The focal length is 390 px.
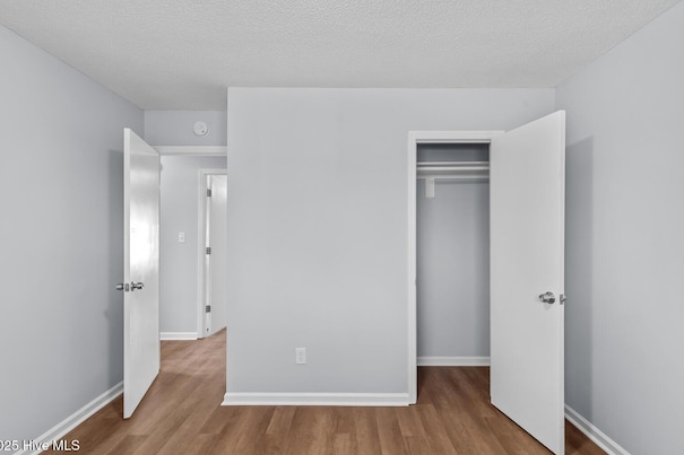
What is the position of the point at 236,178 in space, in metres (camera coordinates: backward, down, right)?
(-3.04, -0.38, -0.82)

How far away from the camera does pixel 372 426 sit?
266 cm

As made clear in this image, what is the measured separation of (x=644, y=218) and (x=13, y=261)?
346cm

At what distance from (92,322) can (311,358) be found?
1.64 m

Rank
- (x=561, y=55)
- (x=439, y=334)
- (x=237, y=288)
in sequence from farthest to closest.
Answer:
(x=439, y=334) → (x=237, y=288) → (x=561, y=55)

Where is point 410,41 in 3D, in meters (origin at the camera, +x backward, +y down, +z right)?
(-2.32, -1.11, 0.41)

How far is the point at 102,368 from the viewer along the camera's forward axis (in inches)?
117

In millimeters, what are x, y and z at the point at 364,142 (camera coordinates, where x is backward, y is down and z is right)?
(-3067, -665, 176)

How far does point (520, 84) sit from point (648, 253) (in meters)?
1.56

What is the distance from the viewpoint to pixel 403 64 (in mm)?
2646

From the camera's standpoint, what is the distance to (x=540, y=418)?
2436 millimetres

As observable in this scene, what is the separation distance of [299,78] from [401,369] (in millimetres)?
2341

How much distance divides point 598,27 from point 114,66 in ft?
9.94

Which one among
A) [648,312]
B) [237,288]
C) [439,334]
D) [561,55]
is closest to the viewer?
[648,312]

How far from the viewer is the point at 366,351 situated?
304 centimetres

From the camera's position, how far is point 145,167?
3.04 m

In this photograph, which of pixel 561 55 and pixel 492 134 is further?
pixel 492 134

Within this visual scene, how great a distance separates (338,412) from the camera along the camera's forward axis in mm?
2867

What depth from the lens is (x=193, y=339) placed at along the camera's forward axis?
475 centimetres

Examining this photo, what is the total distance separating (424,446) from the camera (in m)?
2.41

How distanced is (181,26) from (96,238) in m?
1.71

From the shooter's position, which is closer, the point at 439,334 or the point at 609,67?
the point at 609,67
